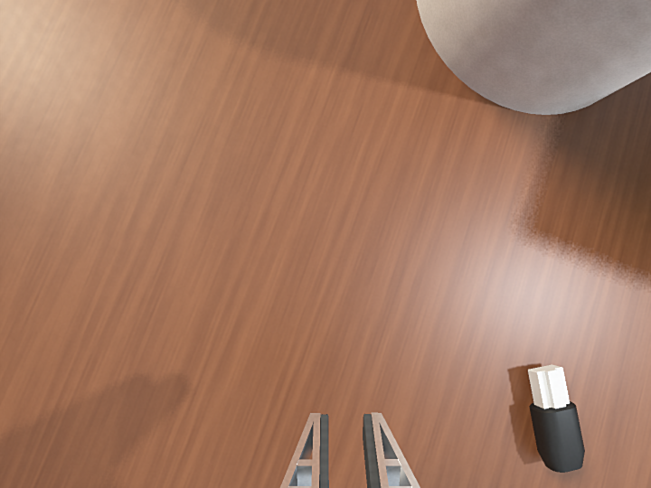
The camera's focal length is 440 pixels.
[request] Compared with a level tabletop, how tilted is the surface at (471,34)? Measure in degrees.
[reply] 89°
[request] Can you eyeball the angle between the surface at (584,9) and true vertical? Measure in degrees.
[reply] 1°
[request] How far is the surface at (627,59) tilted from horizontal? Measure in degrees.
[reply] 89°
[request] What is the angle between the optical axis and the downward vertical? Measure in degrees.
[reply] 10°
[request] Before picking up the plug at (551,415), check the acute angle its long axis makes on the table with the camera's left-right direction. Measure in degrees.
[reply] 81°
